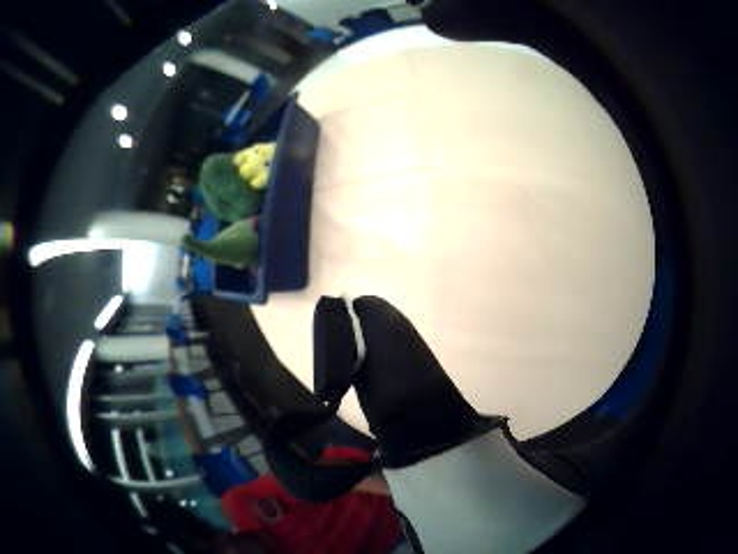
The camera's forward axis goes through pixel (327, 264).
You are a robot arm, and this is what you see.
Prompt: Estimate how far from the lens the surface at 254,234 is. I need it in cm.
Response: About 21.5 cm.

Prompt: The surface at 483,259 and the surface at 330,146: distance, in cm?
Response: About 29.7 cm.

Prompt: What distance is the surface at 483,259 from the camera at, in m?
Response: About 0.143 m.

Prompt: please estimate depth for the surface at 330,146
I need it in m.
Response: About 0.289 m.

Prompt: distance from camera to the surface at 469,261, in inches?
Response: About 6.0 in.

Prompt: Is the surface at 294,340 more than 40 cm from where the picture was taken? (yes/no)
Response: No.

